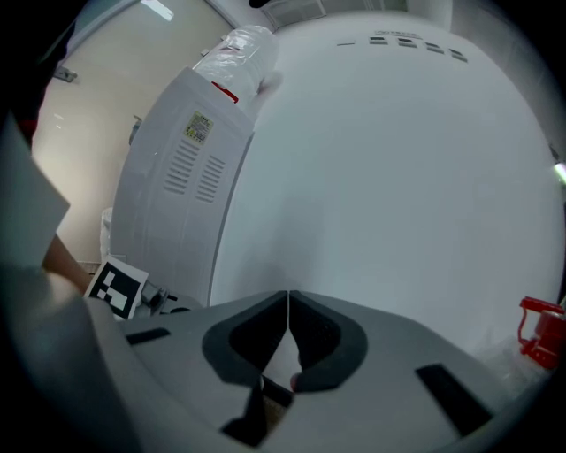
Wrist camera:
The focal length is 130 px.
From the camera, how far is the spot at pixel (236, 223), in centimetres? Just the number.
34.9

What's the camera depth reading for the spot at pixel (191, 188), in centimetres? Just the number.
27.0

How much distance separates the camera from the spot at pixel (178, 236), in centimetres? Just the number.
26.6

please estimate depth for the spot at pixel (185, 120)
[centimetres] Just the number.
20.3

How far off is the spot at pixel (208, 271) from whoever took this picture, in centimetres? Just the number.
35.2

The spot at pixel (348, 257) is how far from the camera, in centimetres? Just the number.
21.9

